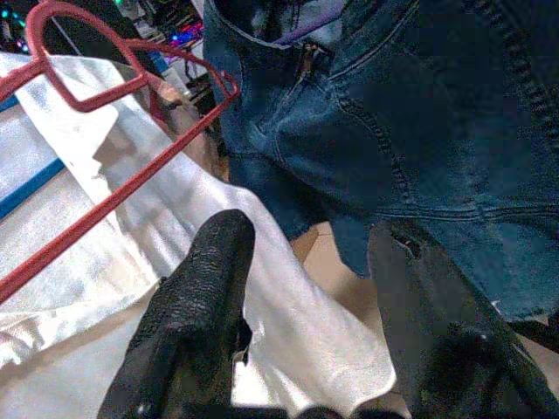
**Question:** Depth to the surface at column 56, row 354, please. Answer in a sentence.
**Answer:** The surface at column 56, row 354 sits 215 millimetres from the camera.

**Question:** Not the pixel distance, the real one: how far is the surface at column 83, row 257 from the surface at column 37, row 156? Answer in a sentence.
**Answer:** From the surface at column 83, row 257 to the surface at column 37, row 156 it is 80 millimetres.

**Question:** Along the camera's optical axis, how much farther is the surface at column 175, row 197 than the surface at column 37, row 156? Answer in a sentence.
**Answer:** Depth-wise, the surface at column 175, row 197 exceeds the surface at column 37, row 156 by 110 millimetres.

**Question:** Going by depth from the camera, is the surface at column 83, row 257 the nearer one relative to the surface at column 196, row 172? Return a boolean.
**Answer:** True

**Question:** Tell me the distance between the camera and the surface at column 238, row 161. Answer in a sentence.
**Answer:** From the lens, the surface at column 238, row 161 is about 395 millimetres away.

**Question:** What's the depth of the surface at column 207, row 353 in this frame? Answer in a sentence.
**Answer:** The camera's distance to the surface at column 207, row 353 comes out to 62 millimetres.

